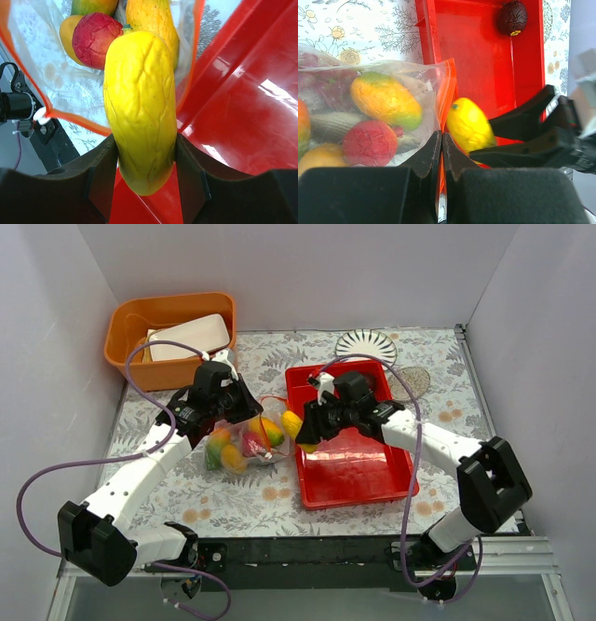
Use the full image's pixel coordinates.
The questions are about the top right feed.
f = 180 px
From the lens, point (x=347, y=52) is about 28.3 cm away.
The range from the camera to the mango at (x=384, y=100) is 23.5 cm.
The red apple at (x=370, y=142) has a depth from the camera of 22.5 cm.
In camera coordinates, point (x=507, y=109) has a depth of 48.0 cm.
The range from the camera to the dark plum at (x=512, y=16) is 39.0 cm.
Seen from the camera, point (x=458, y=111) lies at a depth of 21.6 cm.
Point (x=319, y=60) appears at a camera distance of 26.0 cm.
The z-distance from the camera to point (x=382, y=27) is 30.6 cm.
